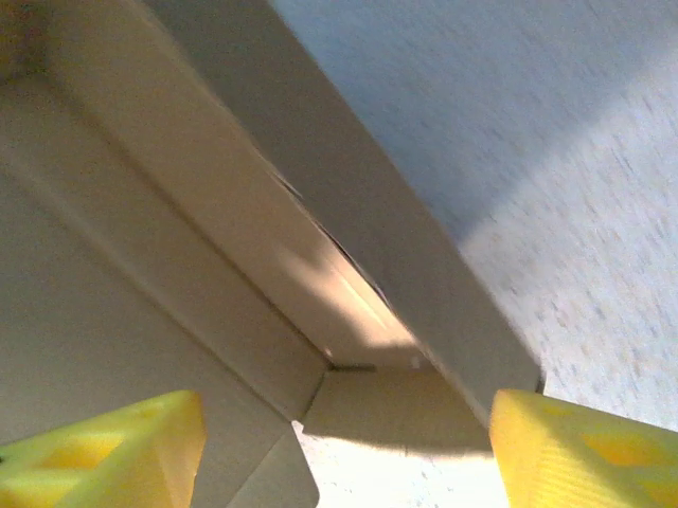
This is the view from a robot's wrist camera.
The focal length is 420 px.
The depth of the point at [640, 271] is 22.7 centimeters.
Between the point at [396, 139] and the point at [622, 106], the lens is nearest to the point at [622, 106].
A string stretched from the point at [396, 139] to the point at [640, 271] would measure 16.5 centimeters.
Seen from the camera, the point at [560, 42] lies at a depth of 23.6 centimeters.
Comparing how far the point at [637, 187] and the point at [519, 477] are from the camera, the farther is the point at [637, 187].
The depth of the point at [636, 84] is 22.2 centimeters.
